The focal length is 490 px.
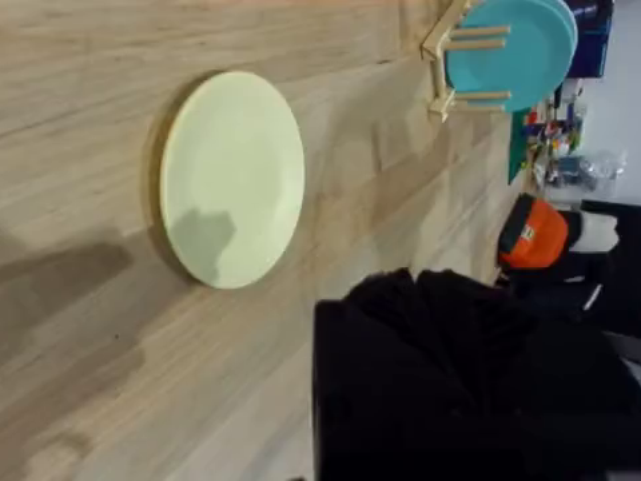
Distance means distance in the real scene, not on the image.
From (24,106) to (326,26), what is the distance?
0.21 meters

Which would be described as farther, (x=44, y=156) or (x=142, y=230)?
(x=142, y=230)

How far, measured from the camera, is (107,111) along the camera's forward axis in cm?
19.5

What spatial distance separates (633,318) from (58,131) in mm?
2702

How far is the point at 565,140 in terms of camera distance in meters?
0.92

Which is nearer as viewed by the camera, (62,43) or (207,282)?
(62,43)

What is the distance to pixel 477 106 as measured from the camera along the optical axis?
0.53m

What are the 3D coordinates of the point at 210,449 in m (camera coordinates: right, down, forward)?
(-0.065, 0.123, 0.282)

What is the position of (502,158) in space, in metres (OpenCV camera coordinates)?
(0.317, -0.143, 0.862)

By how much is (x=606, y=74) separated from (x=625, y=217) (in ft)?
2.17

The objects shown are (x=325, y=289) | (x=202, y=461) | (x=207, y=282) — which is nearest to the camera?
(x=207, y=282)

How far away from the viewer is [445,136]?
0.57m

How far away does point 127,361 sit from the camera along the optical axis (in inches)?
8.71

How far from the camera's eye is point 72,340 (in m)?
0.20

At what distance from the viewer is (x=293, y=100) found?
12.00 inches

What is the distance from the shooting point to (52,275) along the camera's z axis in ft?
0.61

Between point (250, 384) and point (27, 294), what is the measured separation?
0.16 metres

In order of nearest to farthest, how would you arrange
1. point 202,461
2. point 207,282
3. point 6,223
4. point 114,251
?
point 6,223, point 114,251, point 207,282, point 202,461

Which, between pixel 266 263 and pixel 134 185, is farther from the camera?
pixel 266 263

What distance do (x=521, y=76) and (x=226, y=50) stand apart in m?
0.36

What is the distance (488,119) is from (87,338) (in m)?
0.68

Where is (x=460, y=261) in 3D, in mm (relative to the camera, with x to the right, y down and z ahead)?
(201, 30, 711)

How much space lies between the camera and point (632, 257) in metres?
2.30
